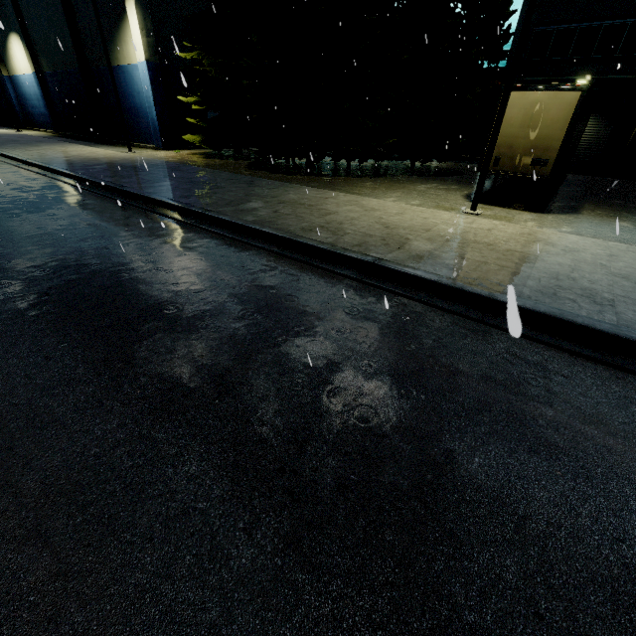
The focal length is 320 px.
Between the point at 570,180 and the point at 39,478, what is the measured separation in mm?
24881

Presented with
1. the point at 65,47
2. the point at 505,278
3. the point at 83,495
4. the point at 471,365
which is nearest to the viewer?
the point at 83,495

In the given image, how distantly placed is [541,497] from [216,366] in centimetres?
343

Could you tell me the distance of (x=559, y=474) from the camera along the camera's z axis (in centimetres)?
281

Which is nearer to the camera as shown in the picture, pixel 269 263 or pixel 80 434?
pixel 80 434

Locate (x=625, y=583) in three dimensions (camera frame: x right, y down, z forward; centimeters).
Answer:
(208, 179, 215)

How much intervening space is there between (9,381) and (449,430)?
4.75m

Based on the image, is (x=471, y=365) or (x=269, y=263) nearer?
(x=471, y=365)

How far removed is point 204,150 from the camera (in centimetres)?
2480

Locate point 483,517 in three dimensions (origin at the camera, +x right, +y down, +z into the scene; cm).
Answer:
(129, 155, 248)

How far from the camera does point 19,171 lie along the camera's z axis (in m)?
14.6

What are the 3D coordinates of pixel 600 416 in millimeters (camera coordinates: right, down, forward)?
(3014, 1054, 3391)

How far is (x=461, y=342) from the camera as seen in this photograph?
4.46 meters

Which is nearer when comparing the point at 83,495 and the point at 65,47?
the point at 83,495

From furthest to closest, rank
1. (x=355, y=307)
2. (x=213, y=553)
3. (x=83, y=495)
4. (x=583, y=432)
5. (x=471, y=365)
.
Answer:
1. (x=355, y=307)
2. (x=471, y=365)
3. (x=583, y=432)
4. (x=83, y=495)
5. (x=213, y=553)

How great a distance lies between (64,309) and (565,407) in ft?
22.2

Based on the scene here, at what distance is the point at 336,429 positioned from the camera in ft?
10.2

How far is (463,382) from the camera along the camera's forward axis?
148 inches

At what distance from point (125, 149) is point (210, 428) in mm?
27946

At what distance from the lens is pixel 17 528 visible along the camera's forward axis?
2.29 m

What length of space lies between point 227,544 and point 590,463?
127 inches

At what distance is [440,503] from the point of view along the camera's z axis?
2.55 m

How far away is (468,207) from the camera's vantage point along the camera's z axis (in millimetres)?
11336
